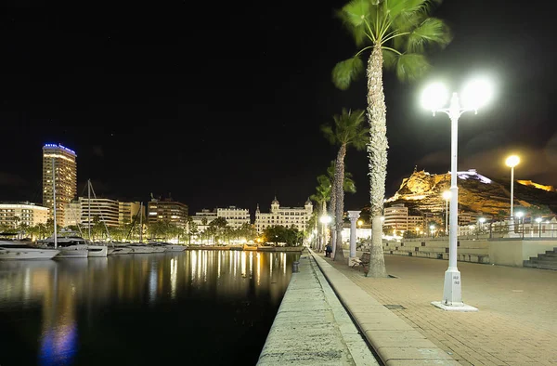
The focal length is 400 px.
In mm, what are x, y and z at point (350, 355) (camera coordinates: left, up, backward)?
(-1139, -2726, -6391)

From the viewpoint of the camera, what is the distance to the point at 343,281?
15.5 metres

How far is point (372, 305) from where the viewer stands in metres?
9.54

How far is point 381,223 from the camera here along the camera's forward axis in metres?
17.8

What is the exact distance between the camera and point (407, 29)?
56.7ft

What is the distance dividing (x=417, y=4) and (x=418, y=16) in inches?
36.0

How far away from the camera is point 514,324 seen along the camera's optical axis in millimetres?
7715

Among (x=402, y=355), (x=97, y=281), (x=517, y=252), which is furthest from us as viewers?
(x=97, y=281)

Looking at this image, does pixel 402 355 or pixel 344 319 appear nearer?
pixel 402 355

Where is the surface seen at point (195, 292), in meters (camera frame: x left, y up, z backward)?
(5.17, -6.79, -25.14)

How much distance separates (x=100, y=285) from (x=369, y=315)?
26.1m

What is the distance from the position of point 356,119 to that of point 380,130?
54.4 ft

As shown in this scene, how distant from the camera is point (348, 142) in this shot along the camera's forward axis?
3419 cm

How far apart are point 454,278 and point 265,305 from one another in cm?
1259

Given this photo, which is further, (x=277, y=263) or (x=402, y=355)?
(x=277, y=263)

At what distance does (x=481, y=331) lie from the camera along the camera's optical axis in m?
7.18

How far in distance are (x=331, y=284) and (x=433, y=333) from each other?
7848mm

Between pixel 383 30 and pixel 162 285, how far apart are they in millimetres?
22137

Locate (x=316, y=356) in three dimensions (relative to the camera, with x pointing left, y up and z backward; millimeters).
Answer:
(-606, -2789, -6504)

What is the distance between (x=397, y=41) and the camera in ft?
59.5

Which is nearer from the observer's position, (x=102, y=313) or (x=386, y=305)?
(x=386, y=305)

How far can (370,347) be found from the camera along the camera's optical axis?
660cm

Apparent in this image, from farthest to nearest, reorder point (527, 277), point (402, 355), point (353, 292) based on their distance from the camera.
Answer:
point (527, 277), point (353, 292), point (402, 355)
